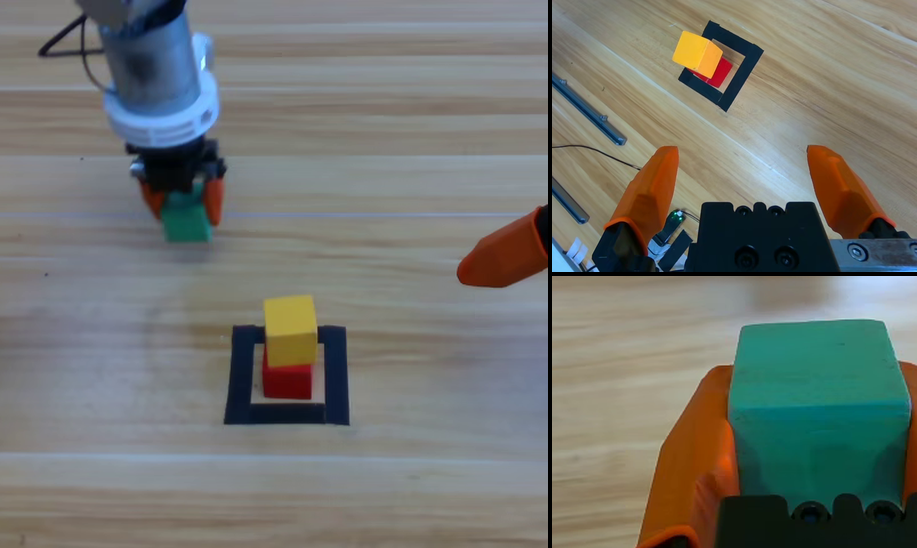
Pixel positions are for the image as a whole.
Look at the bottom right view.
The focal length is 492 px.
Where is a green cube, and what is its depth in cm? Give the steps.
Position in the image: (816, 408)
Opposite edges: (729, 419), (910, 411)
Apparent span = sqrt((910 - 729)**2 + (419 - 411)**2) = 181 px
Real span ~ 4.0 cm
Distance = focal length * real span / apparent span = 492 * 4.0 / 181 = 10.9 cm
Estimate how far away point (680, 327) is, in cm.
19.7
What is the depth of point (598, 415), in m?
0.217
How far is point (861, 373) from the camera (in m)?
0.117
